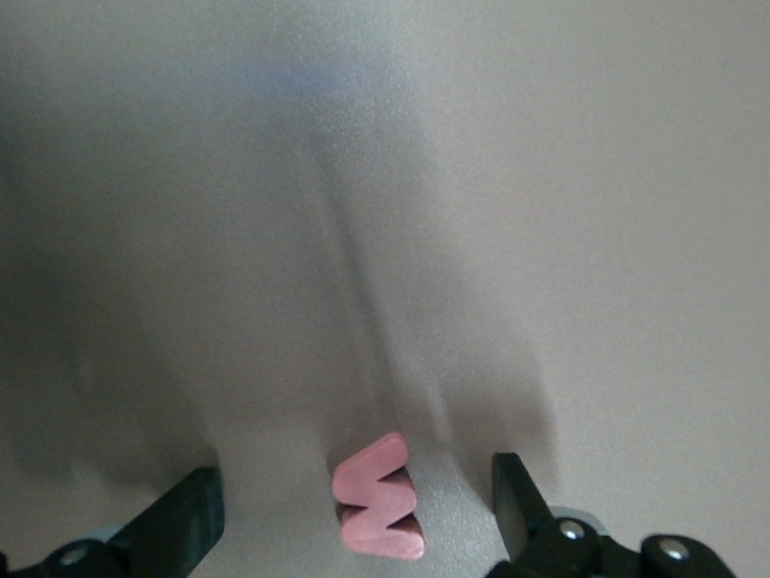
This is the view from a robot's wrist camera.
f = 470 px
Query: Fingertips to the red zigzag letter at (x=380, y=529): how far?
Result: Approx. 1.3 inches.
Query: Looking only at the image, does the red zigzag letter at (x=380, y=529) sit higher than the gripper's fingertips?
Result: No.
